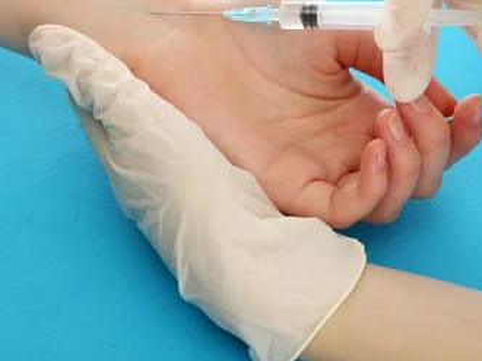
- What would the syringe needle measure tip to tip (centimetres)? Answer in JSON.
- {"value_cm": 2.6}
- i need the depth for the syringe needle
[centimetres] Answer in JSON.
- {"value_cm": 46.2}
